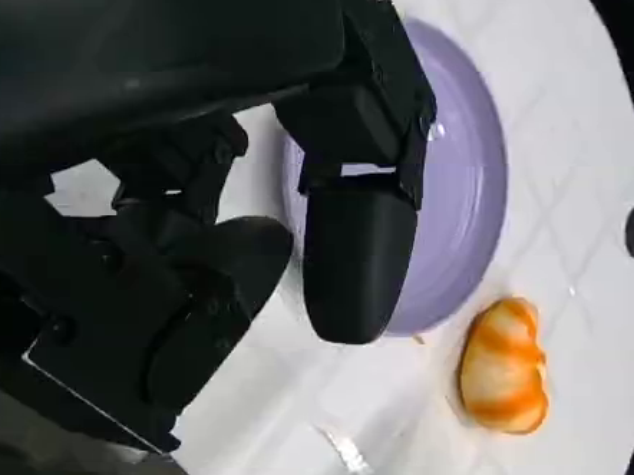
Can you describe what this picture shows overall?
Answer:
A dark gripper reaches in from the left over a round purple plate on a white surface with a faint crisscross pattern. Beside the plate lies a rounded, cream-coloured object with orange bands. Part of the plate is hidden behind the gripper.
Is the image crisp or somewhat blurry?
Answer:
It is somewhat soft and blurry.
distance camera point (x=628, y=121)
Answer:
Approx. 584 mm.
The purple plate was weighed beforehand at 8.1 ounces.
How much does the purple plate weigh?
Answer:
8.1 ounces
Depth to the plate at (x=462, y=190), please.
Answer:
Approx. 408 mm.
